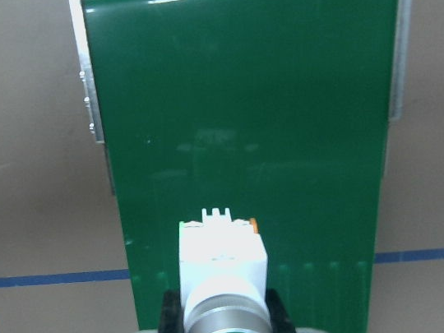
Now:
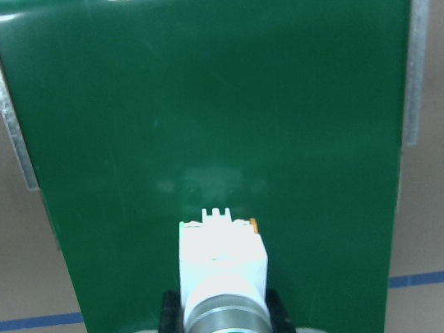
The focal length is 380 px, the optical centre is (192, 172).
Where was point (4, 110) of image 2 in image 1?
[86, 78]
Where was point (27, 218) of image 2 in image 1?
[76, 183]
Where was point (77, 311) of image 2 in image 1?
[110, 269]
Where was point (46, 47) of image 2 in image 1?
[124, 32]
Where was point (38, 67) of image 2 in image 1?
[116, 47]
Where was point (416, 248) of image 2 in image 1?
[407, 228]
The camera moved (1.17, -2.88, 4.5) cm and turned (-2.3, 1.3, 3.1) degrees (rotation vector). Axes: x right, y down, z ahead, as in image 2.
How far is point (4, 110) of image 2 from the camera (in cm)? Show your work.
Same point in image 1: (86, 78)
Lens distortion: small
Corrected for the turn = (86, 78) rotated by (2.3, -1.3, -3.1) degrees = (70, 67)
Disparity in x = 70 − 4 = 66 px
Pixels from centre = 70 − 192 = -122 px
Depth = (focal length × move right − pixels from centre × move ahead) / disparity = (380 × 1.17 − (-122) × 4.5) / 66 = (444.6 − (-549)) / 66 = 993.6 / 66 = 15.1 cm
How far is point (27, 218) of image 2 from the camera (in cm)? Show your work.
Same point in image 1: (76, 183)
Lens distortion: small
Corrected for the turn = (76, 183) rotated by (2.3, -1.3, -3.1) degrees = (67, 174)
Disparity in y = 174 − 218 = -44 px
Pixels from centre = 174 − 172 = 2 px
Depth = (focal length × move down − pixels from centre × move ahead) / disparity = (380 × (-2.88) − 2 × 4.5) / (-44) = (-1094.4 − 9) / (-44) = -1103.4 / (-44) = 25.1 cm
